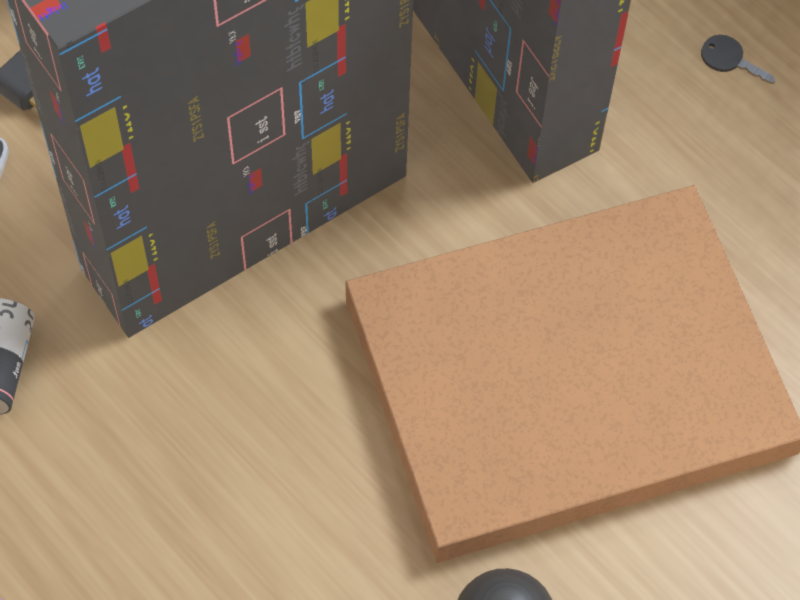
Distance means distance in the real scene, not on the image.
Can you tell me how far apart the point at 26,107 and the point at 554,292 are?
0.36m

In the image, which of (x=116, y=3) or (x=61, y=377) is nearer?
(x=116, y=3)

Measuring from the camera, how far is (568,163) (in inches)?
48.42

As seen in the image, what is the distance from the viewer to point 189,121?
1018 millimetres

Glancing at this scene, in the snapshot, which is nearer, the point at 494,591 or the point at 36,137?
the point at 494,591

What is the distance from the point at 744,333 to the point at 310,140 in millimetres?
281

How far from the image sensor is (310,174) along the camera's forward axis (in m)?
1.15

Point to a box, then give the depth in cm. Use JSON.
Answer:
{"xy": [570, 371], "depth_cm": 113.9}

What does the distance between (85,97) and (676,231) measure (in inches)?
15.89

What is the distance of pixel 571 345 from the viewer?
1.15m

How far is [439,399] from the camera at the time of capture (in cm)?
112.9

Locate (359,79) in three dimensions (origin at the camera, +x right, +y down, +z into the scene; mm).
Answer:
(-23, -124, 1093)

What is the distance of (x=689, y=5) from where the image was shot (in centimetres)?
129.1

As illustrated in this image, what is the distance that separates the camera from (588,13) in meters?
1.08

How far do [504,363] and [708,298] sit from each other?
130 mm

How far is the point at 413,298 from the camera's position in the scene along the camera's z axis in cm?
115.9

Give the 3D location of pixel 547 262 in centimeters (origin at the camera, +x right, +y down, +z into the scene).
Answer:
(8.9, -2.3, 117.1)

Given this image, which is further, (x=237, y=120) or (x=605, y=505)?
(x=605, y=505)
